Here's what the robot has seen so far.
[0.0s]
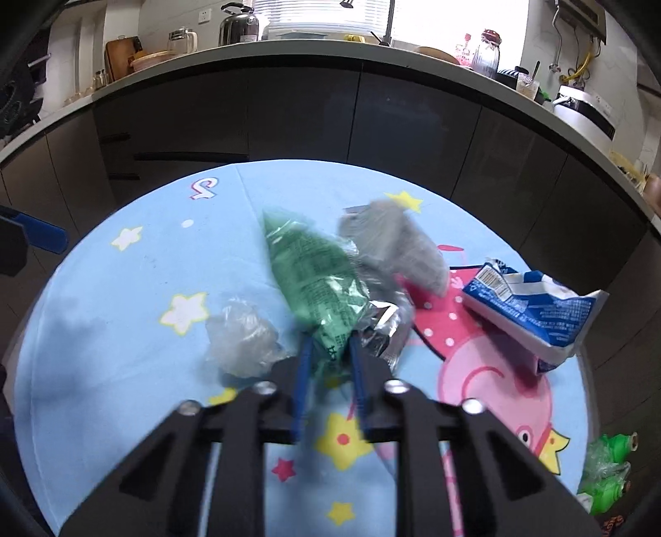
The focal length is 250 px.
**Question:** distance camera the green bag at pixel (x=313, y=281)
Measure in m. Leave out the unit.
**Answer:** 0.122

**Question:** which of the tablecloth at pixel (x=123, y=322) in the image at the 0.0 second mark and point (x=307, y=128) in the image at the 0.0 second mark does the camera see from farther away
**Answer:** point (x=307, y=128) in the image at the 0.0 second mark

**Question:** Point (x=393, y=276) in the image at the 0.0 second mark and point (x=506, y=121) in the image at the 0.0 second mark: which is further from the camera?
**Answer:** point (x=506, y=121) in the image at the 0.0 second mark

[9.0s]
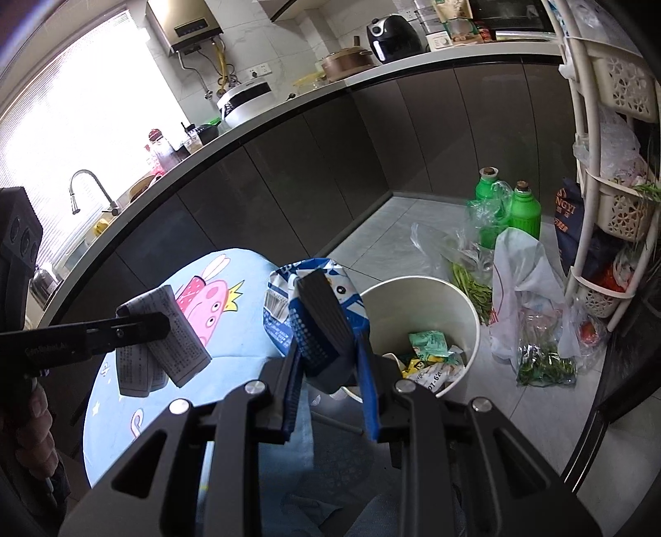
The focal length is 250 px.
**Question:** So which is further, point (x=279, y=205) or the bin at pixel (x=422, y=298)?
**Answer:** point (x=279, y=205)

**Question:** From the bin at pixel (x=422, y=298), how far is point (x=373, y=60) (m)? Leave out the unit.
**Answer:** 1.567

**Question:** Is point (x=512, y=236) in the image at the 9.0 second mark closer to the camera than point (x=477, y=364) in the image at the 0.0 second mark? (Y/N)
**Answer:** N

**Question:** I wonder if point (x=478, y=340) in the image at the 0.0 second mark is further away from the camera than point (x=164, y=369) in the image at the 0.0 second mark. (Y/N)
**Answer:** Y

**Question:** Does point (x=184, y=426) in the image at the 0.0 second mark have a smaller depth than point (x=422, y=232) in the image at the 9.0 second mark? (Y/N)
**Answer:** Y

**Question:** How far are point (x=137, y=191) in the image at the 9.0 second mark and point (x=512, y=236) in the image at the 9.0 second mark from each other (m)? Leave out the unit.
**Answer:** 1.531

